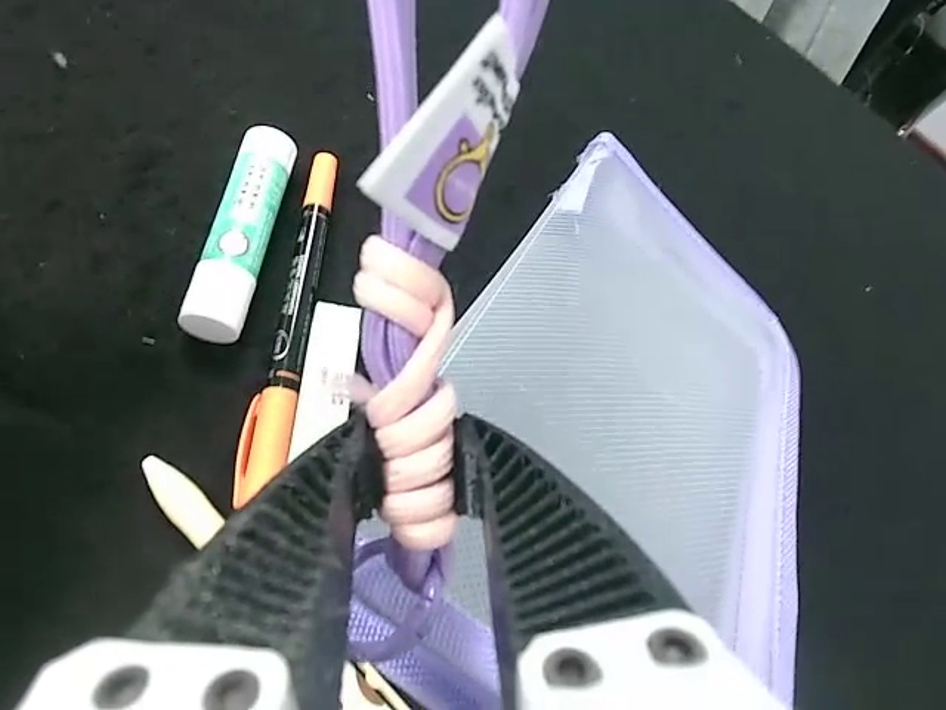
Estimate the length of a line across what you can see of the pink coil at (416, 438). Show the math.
Real span ≈ 5.7 cm
Endpoints: (398, 248), (428, 549)
Span in the image = √((428 − 398)² + (549 − 248)²) = 302 px
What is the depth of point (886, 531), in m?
0.262
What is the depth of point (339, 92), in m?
0.304
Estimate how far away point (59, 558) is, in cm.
19.5
